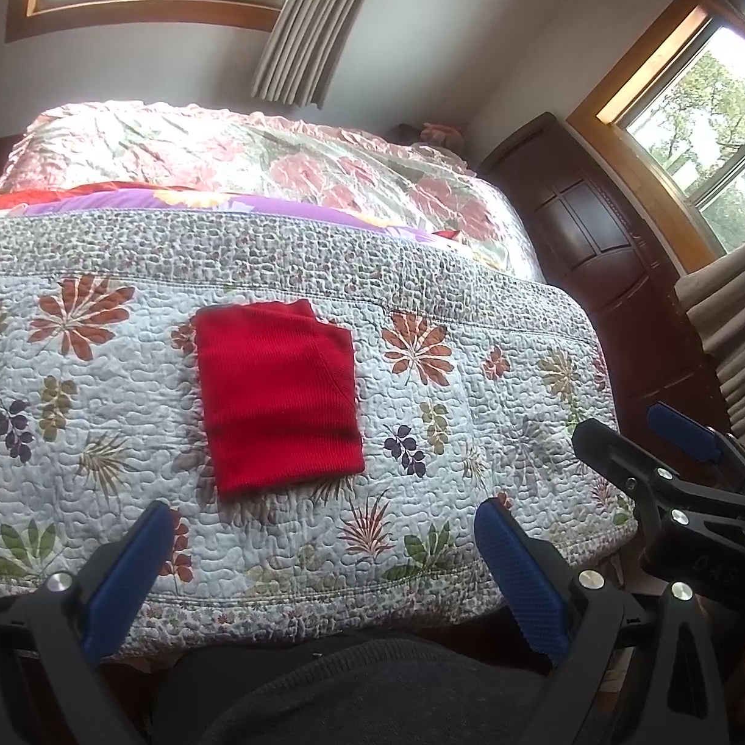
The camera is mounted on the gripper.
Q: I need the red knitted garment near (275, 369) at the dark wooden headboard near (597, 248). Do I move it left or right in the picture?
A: Right.
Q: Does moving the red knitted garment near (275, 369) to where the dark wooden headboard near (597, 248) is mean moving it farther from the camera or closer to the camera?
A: Farther.
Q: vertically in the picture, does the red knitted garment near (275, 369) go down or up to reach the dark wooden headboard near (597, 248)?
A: Up.
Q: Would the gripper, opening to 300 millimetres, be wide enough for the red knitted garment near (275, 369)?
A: Yes.
